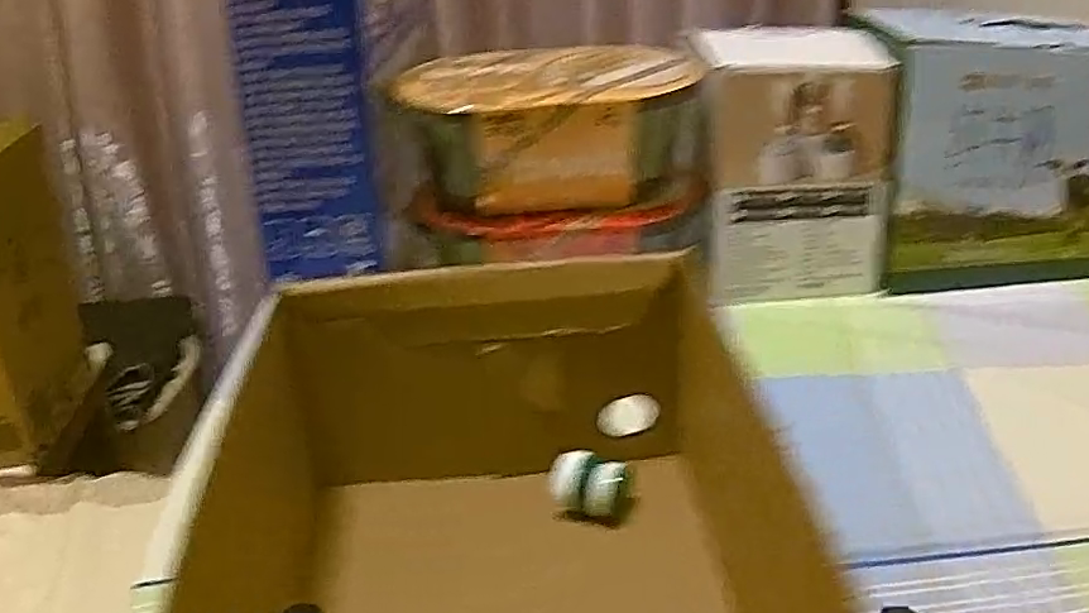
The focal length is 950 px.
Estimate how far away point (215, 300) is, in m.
1.710
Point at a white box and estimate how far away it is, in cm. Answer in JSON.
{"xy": [804, 171], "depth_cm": 64.5}
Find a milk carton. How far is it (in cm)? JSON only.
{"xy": [1031, 145], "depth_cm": 64.8}
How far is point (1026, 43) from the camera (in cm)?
60.8
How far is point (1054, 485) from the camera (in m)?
0.507
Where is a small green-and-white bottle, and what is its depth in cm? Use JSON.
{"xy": [589, 483], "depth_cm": 49.3}
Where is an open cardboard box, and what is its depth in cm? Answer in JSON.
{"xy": [753, 474], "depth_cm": 37.6}
